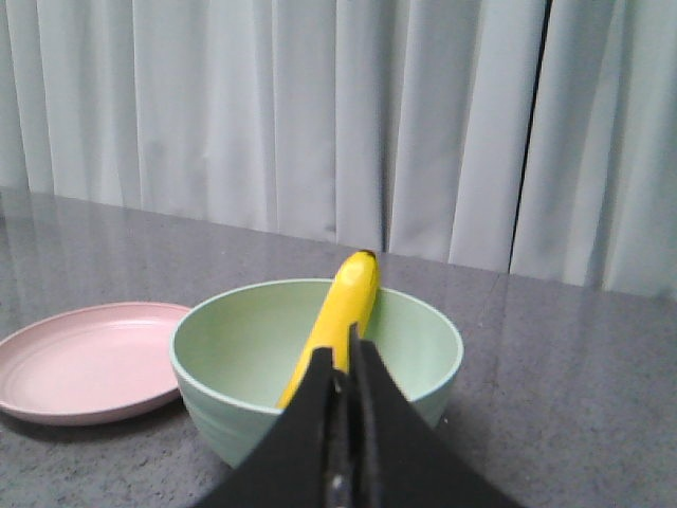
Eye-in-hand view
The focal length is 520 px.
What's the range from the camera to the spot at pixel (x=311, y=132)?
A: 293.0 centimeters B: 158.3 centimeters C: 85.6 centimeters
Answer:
C: 85.6 centimeters
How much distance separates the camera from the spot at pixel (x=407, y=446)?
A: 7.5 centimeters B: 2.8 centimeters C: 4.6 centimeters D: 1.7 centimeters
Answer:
A: 7.5 centimeters
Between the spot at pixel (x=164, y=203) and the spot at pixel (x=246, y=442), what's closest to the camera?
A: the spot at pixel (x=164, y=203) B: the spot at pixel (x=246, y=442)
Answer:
B: the spot at pixel (x=246, y=442)
